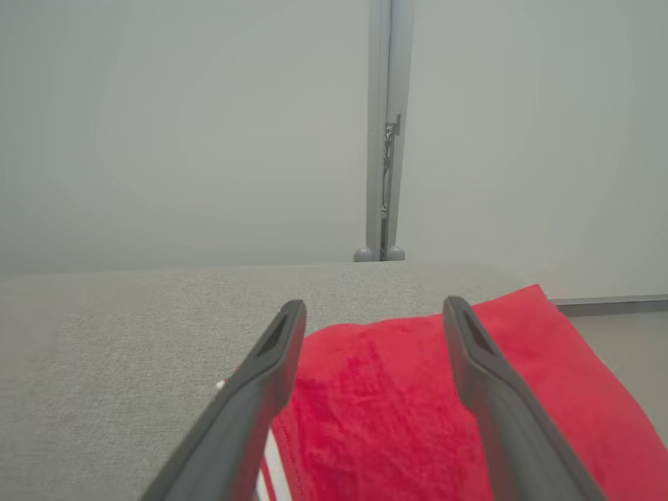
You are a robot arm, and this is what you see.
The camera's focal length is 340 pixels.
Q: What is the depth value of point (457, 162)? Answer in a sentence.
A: It's roughly 26.2 inches from the lens.
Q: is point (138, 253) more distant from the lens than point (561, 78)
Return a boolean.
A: True
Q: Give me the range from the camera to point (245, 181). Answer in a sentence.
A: It's about 26.8 inches away.
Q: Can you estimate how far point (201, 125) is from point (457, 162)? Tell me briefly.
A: About 18.5 inches apart.
